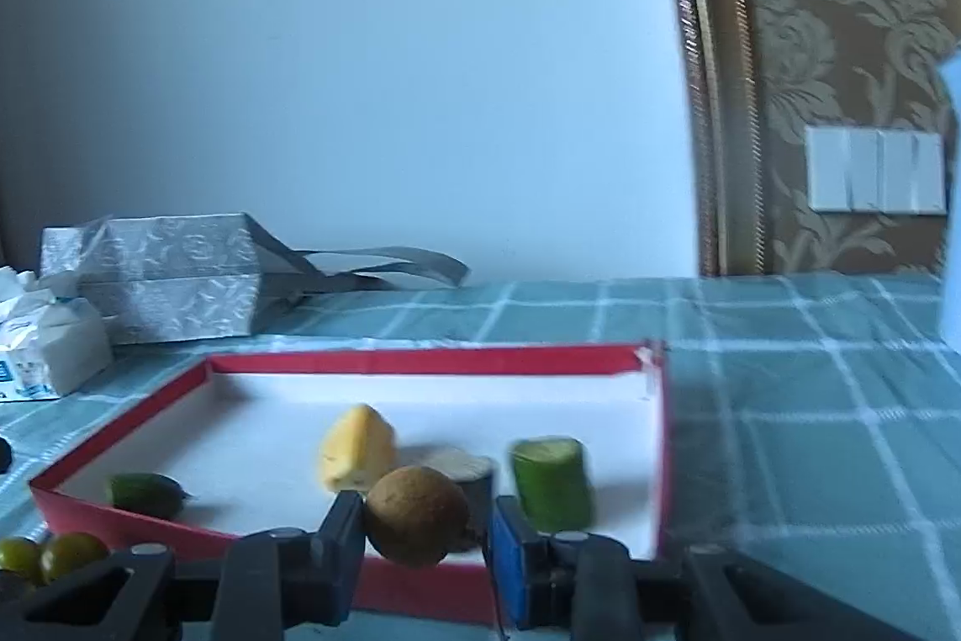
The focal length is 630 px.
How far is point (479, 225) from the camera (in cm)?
77.3
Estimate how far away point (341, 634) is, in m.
0.22
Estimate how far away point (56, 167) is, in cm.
95.8
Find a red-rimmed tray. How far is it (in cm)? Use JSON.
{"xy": [365, 358], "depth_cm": 40.7}
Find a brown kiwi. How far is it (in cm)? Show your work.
Pixel: (419, 514)
Opposite edges: (397, 469), (439, 561)
Size in pixels = √((439 − 397)² + (561 − 469)²) = 101 px
Physical size ≈ 2.1 cm
Distance = focal length × physical size / size in pixels = 630 × 2.1 / 101 = 13.1 cm
